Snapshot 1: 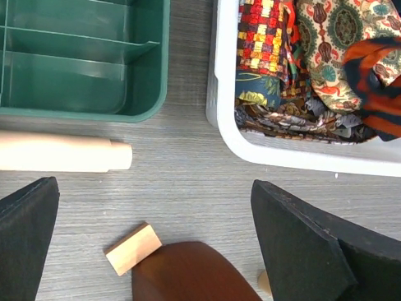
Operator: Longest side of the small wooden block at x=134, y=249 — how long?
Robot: approximately 50 millimetres
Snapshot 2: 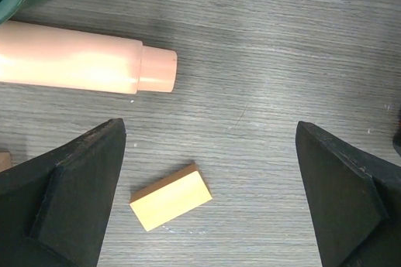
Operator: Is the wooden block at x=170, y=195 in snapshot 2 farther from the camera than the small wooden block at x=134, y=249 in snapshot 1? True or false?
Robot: false
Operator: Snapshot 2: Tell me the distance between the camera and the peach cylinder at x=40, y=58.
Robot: approximately 171 millimetres
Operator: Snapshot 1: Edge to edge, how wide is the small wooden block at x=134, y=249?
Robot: approximately 29 millimetres
